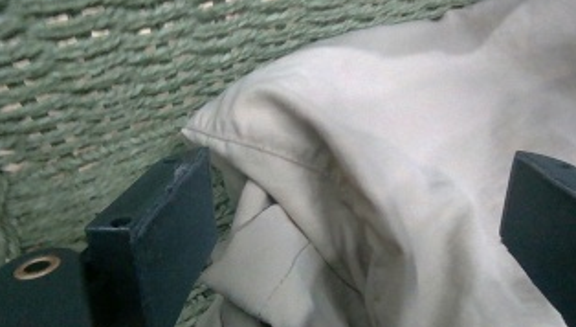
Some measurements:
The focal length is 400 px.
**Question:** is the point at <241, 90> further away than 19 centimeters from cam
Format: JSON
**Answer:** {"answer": false}

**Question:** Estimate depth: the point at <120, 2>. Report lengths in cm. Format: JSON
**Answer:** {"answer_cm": 14.1}

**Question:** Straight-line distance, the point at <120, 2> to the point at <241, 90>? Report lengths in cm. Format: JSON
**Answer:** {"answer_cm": 5.0}

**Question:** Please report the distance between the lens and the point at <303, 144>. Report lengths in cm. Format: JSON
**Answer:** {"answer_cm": 13.4}

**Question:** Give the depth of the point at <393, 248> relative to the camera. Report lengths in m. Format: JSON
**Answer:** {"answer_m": 0.117}

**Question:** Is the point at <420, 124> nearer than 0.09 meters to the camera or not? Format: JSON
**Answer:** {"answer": false}

